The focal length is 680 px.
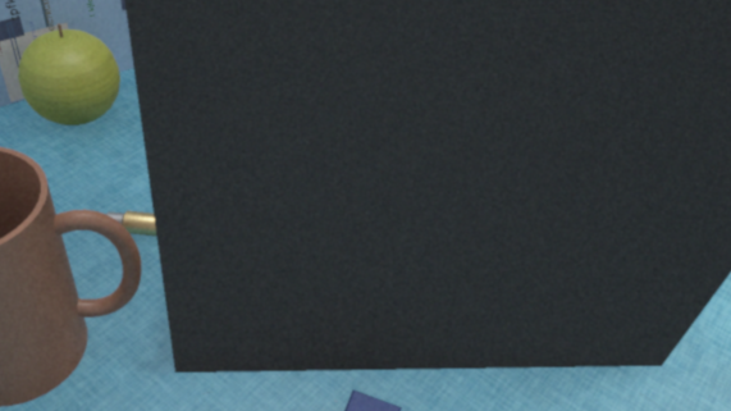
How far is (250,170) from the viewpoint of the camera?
27.4 centimetres

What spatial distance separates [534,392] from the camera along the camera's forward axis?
1.266 feet

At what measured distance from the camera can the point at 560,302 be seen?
0.36 meters

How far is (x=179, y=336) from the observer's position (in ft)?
1.12

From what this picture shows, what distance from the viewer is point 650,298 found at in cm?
36.5

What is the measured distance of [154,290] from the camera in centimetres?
40.4

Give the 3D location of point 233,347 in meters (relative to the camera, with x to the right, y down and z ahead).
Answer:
(-0.070, 0.076, 0.354)

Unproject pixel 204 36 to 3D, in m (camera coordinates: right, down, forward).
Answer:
(-0.056, -0.058, 0.231)

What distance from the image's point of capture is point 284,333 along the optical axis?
0.35 m

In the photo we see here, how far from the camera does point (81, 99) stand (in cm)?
47.8

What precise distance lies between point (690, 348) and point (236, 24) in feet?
1.11

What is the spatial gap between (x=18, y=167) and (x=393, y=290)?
7.68 inches
